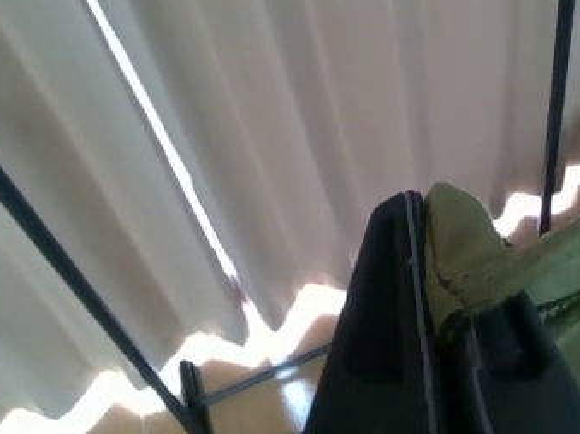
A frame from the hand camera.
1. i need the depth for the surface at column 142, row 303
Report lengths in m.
1.101 metres.
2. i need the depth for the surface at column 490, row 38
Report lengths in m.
0.954 metres.
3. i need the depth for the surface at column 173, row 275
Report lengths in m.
1.077 metres.
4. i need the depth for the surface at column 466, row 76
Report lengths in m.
0.992 metres.
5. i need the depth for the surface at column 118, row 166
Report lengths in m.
0.909 metres.
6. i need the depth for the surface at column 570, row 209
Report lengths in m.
1.269 metres.
